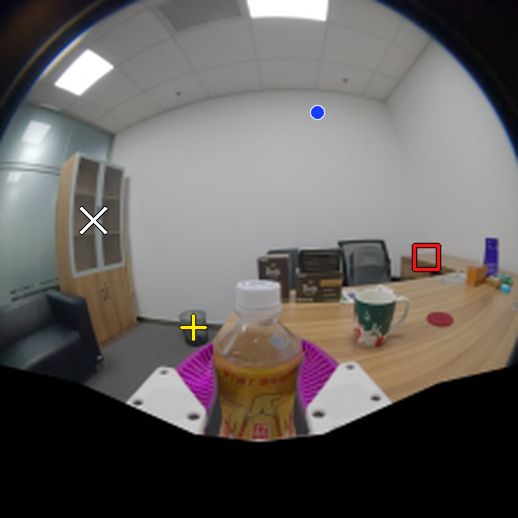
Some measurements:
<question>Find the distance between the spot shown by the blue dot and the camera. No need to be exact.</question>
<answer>5 feet</answer>
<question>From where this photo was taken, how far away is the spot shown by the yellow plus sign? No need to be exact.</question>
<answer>5 feet</answer>
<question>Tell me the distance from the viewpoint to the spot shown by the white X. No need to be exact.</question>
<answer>4 feet</answer>
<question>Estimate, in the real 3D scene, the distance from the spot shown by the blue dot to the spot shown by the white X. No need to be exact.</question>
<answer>8 feet</answer>
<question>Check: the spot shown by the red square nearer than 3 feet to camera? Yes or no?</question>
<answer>no</answer>
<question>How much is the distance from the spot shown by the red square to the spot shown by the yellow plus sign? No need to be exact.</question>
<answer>7 feet</answer>
